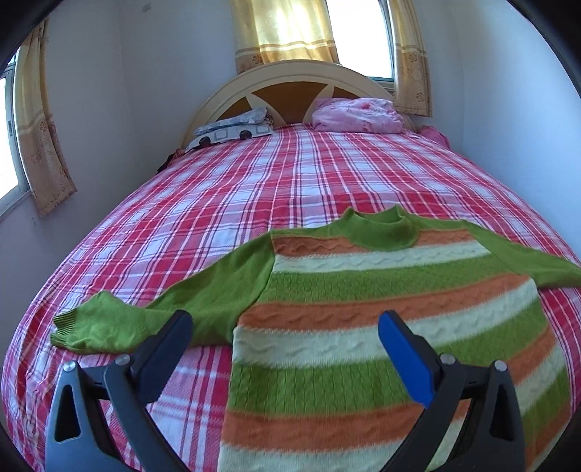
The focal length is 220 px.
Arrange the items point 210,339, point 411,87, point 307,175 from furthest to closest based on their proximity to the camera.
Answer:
point 411,87
point 307,175
point 210,339

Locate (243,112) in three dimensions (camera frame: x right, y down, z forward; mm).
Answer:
(-327, -1083, 1543)

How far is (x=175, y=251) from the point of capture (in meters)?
0.380

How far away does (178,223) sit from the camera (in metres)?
0.467

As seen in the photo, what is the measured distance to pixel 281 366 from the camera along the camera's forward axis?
183mm

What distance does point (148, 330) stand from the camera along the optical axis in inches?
8.12

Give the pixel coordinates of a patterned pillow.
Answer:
(236, 127)

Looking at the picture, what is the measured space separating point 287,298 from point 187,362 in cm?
13.5

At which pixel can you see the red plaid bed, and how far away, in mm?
(254, 189), 554 mm

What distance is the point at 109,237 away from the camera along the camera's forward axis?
47.7 centimetres

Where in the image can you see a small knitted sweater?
(381, 309)

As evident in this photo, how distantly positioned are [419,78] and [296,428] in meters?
2.041

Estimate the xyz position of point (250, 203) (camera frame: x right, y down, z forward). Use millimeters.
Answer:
(-76, -94, 485)

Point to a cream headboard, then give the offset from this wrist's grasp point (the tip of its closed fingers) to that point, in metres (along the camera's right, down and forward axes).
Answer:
(290,76), offset (0.049, -1.331, 1.199)

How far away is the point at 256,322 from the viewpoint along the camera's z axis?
0.716ft

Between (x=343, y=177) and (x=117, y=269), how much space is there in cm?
58.5

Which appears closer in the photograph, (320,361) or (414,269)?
(320,361)

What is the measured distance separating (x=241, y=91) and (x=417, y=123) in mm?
1489

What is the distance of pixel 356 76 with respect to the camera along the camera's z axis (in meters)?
1.274

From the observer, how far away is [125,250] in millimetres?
413

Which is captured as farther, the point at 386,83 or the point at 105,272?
the point at 386,83
